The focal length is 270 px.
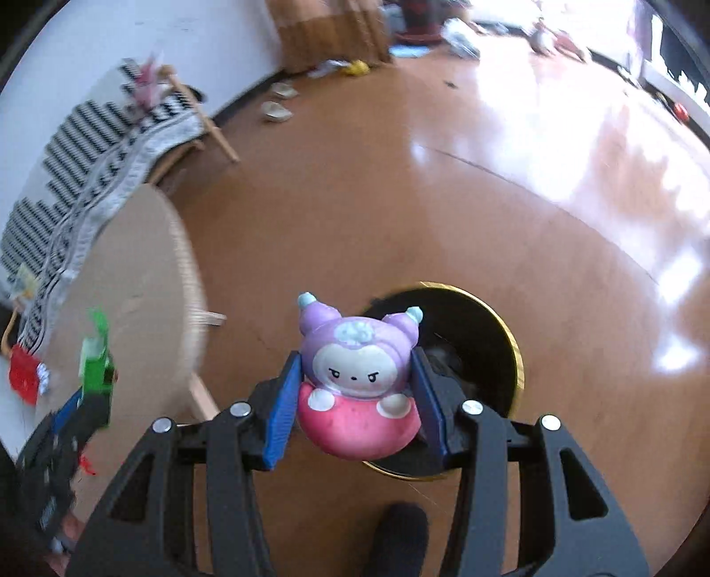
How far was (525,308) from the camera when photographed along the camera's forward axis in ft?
1.70

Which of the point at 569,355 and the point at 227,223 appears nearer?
the point at 569,355

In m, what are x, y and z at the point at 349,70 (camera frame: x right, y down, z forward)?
(-0.043, -1.297, 1.217)

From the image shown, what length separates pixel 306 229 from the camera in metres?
0.78

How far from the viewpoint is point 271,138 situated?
1112mm

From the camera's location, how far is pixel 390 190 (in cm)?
75.5

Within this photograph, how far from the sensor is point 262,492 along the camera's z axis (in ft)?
1.63

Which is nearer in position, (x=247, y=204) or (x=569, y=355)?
(x=569, y=355)

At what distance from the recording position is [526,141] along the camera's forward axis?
708mm

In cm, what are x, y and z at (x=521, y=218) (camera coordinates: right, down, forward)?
(43.6, -19.0, 60.4)

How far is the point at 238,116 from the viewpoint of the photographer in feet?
4.70

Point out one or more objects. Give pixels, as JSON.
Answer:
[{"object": "striped sofa", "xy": [88, 147]}]

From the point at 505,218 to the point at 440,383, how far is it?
0.68 metres

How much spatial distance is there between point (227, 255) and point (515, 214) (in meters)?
0.89

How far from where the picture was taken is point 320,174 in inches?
34.36

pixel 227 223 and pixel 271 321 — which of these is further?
pixel 227 223

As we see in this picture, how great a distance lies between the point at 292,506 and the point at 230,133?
1.79m

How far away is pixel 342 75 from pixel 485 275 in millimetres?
1518
